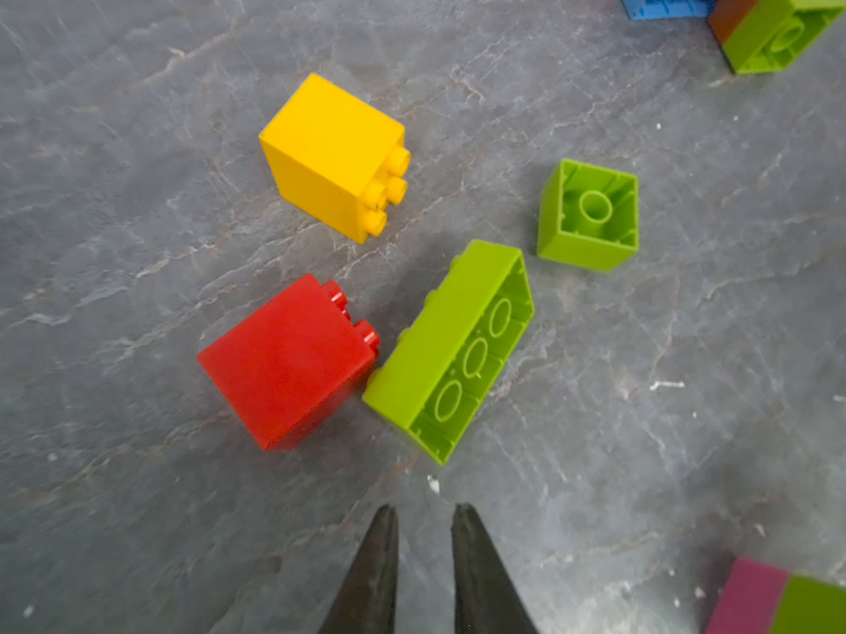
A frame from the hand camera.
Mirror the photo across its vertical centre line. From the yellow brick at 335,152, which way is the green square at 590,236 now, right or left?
left
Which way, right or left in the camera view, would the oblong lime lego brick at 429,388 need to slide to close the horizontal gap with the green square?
right
